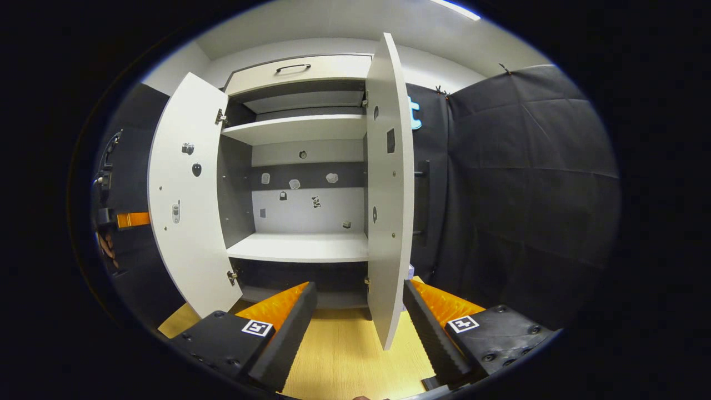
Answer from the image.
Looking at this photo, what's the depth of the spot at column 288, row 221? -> About 646 mm from the camera.
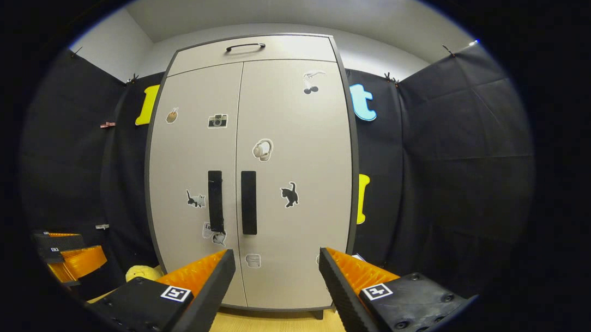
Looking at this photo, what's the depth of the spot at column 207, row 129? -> About 348 mm from the camera.
